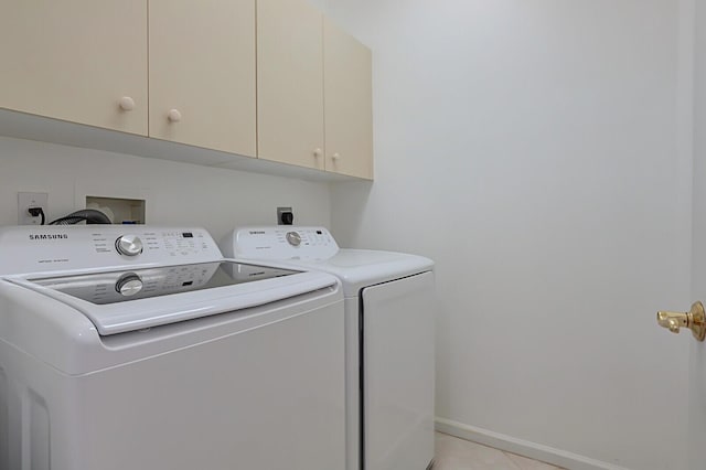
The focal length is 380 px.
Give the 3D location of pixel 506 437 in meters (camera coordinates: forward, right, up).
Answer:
(1.80, 0.73, -0.96)

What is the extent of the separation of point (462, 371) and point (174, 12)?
1909 millimetres

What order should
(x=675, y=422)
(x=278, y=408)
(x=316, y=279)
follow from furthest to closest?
(x=675, y=422) → (x=316, y=279) → (x=278, y=408)

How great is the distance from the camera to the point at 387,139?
2.12 meters

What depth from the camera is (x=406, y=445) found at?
1.40 metres

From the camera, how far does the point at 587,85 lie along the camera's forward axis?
1.59 m

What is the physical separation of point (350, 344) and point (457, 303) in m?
0.99

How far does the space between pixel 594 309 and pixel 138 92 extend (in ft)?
6.09

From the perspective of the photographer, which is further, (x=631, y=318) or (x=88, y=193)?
(x=631, y=318)

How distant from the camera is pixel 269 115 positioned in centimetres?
148

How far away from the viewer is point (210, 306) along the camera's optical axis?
0.72 meters

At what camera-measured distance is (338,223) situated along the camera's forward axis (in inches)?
92.3

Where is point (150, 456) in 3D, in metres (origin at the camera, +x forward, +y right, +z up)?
(0.62, -0.33, -0.36)

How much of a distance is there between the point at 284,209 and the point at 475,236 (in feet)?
3.25

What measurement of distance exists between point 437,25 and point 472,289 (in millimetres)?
1357

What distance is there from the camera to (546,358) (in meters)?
1.72

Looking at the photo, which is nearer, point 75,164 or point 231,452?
point 231,452

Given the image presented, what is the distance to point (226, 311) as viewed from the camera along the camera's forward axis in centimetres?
75

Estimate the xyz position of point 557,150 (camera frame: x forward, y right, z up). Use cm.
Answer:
(166, 90, 37)

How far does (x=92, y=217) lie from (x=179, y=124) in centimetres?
41

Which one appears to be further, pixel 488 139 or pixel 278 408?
pixel 488 139

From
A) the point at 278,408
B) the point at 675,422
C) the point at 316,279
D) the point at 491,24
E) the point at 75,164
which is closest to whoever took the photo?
the point at 278,408

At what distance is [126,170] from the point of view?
1363 mm
